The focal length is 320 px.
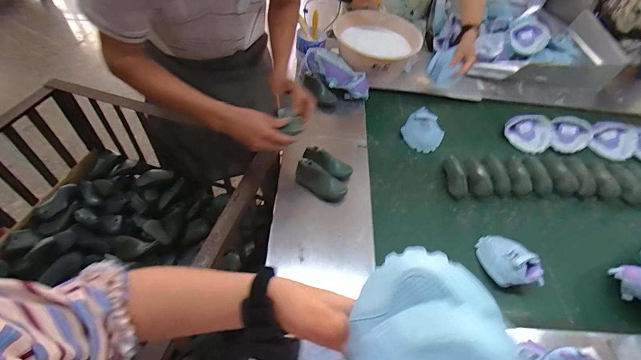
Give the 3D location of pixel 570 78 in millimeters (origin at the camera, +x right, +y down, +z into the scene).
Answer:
(945, -383, 1205)

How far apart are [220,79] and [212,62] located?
63mm

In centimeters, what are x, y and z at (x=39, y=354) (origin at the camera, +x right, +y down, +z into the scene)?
(-19.6, 12.2, 22.2)

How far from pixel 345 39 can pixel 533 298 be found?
0.998 metres

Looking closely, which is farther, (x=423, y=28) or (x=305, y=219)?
(x=423, y=28)

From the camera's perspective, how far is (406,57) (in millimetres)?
1075

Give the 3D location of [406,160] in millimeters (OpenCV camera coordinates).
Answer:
(263, -59, 971)

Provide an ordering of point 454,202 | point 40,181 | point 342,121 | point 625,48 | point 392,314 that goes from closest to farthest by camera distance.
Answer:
point 392,314, point 454,202, point 342,121, point 625,48, point 40,181

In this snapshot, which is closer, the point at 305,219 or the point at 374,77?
the point at 305,219

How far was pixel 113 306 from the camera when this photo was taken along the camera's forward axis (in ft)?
1.028

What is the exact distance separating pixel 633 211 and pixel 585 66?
56.5cm

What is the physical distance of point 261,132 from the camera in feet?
2.075

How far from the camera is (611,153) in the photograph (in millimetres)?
1062

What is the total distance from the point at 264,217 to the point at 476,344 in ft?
2.855

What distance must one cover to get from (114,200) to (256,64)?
27.43 inches

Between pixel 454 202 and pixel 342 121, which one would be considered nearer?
pixel 454 202

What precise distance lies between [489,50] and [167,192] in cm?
128.7

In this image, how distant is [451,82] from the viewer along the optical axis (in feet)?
3.501

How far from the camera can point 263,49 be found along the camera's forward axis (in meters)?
0.891

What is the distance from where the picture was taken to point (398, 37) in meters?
1.120

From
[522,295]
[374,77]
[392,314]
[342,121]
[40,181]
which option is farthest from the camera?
[40,181]

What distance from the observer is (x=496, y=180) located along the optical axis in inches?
35.85

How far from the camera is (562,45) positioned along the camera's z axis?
4.016ft
